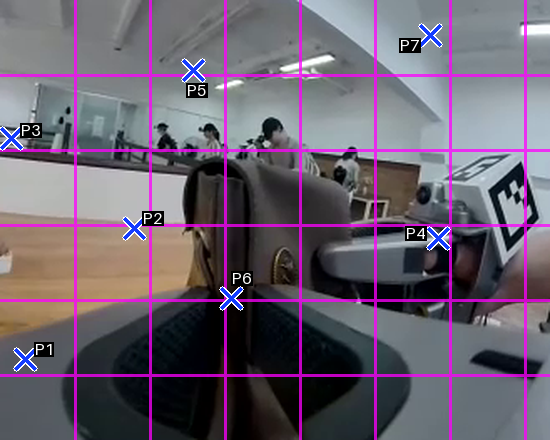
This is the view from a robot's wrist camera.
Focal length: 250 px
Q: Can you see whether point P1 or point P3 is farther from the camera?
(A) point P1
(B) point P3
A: B
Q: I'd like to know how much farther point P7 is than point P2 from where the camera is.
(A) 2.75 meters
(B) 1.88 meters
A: B
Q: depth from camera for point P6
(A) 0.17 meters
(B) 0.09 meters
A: B
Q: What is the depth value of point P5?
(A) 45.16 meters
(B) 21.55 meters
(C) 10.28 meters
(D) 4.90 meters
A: D
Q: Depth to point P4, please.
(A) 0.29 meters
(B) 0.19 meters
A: B
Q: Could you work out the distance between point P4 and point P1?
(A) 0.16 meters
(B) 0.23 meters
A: B
